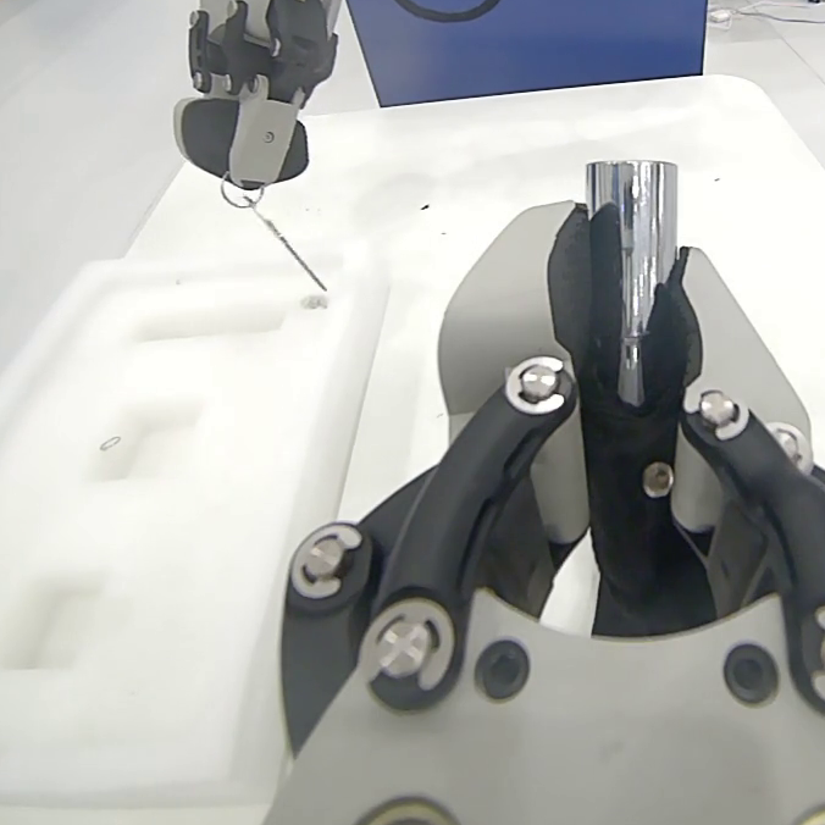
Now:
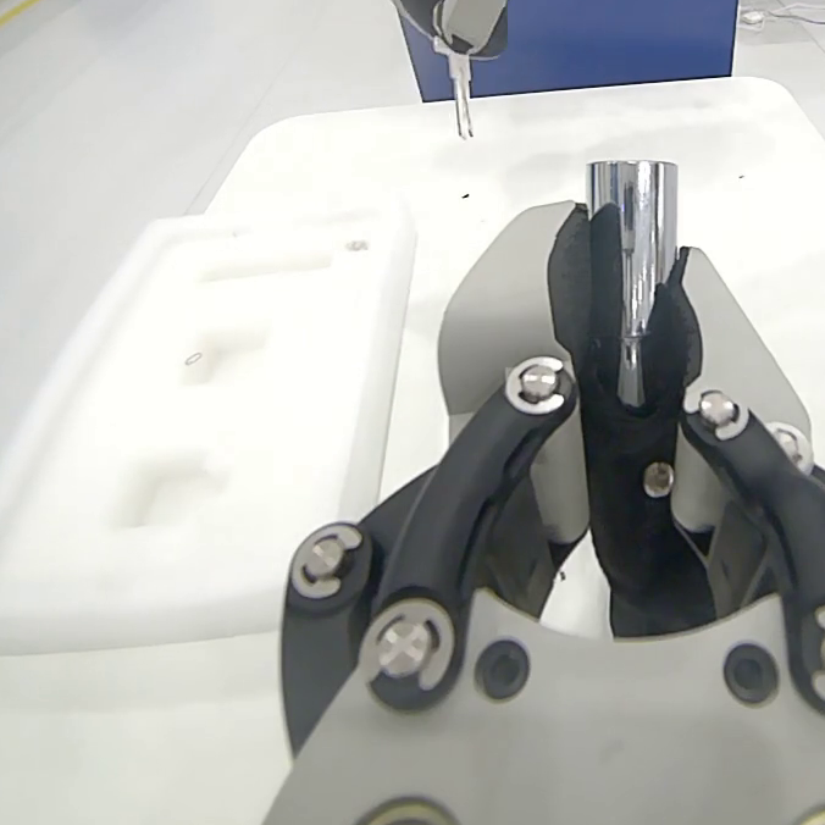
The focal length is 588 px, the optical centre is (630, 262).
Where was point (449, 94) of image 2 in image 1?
[408, 98]
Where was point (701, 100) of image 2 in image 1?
[674, 100]
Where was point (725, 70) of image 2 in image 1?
[697, 68]
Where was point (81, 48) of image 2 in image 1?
[26, 57]
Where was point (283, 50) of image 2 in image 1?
hidden
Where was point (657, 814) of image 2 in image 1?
on the gripper
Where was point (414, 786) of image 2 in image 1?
on the gripper
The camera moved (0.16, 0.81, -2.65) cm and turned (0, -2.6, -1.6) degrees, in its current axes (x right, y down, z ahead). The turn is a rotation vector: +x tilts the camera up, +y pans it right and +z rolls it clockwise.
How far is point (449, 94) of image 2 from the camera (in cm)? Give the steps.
In image 1: (408, 98)
Lens distortion: small
With the camera's turn undone = (408, 98) rotated by (0, 2.6, 1.6) degrees = (443, 95)
Disparity in x = 443 - 449 = -6 px, too small to triangulate
Depth by eye ≈ 74.9 cm
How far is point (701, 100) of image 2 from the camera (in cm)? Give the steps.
In image 1: (674, 100)
Lens distortion: small
With the camera's turn undone = (674, 100) rotated by (0, 2.6, 1.6) degrees = (705, 101)
Disparity in x = 705 - 701 = 4 px, too small to triangulate
Depth by eye ≈ 65.9 cm
